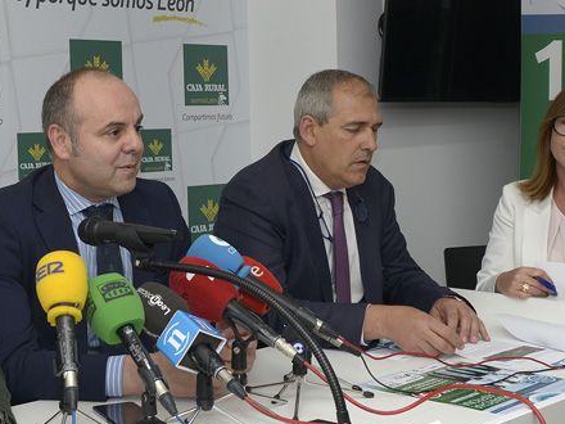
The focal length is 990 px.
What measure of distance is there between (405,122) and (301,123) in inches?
77.3

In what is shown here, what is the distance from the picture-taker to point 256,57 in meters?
4.68

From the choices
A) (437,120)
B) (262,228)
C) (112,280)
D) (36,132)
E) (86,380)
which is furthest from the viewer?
(437,120)

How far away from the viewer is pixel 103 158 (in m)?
2.29

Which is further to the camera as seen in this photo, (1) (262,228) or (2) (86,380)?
(1) (262,228)

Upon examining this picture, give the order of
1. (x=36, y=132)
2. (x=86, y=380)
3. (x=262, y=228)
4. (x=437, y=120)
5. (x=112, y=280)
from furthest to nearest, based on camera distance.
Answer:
(x=437, y=120)
(x=36, y=132)
(x=262, y=228)
(x=86, y=380)
(x=112, y=280)

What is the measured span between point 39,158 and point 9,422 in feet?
7.89

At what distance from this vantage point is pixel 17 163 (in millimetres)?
3802

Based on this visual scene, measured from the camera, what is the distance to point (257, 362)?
214 centimetres

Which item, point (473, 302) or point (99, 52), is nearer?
point (473, 302)

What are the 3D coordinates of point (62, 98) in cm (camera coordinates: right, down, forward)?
(-53, -28, 237)

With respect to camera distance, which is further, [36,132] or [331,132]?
[36,132]

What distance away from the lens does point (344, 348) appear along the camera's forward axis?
2.31 meters

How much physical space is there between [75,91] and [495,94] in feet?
9.98

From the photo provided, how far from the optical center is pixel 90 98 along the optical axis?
7.66ft

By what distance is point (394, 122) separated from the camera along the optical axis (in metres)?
4.72

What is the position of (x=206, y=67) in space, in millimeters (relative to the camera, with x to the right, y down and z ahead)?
(-350, -658, 4536)

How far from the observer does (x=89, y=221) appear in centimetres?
165

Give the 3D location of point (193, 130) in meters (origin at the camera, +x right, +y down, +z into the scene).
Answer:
(-0.40, -0.37, 4.48)

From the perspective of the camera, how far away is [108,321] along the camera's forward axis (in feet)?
4.86

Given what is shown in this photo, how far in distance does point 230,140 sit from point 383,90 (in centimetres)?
73

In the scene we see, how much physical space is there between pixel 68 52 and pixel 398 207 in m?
1.68

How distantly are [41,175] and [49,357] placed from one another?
23.7 inches
